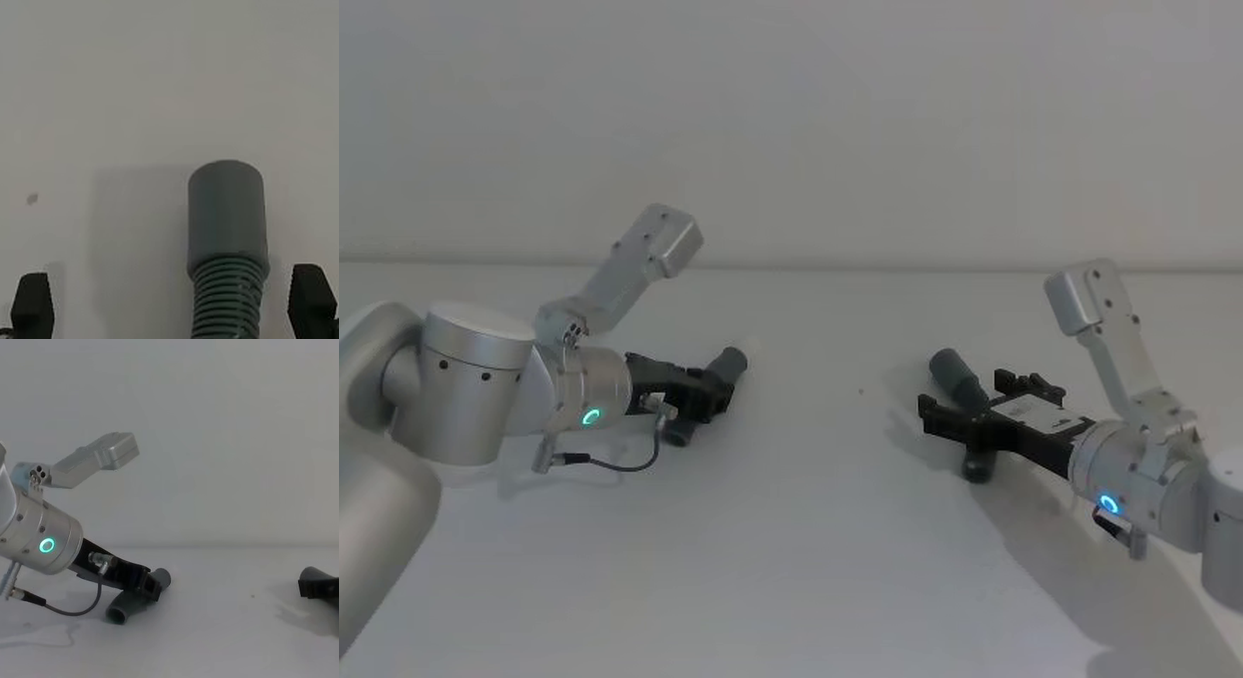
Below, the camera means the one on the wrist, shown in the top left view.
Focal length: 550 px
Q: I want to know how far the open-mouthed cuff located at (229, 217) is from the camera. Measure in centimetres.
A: 16.6
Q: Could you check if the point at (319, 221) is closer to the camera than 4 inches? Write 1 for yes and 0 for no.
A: 0
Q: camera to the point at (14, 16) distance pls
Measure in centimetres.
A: 28.1
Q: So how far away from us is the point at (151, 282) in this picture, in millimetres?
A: 187
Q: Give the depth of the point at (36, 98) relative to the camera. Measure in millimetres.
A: 243
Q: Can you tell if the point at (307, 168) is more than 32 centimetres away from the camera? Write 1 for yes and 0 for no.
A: 0
